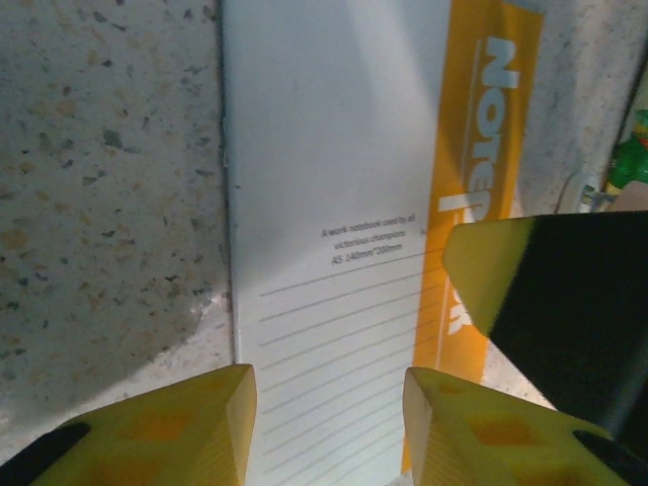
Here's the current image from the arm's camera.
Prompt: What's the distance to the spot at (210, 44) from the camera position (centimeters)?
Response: 9

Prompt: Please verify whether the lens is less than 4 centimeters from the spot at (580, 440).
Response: no

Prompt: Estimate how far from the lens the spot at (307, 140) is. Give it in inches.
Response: 4

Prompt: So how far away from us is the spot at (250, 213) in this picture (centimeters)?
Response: 10

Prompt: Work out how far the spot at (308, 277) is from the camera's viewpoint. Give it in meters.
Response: 0.12

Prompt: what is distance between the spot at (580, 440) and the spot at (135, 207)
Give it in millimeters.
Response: 94

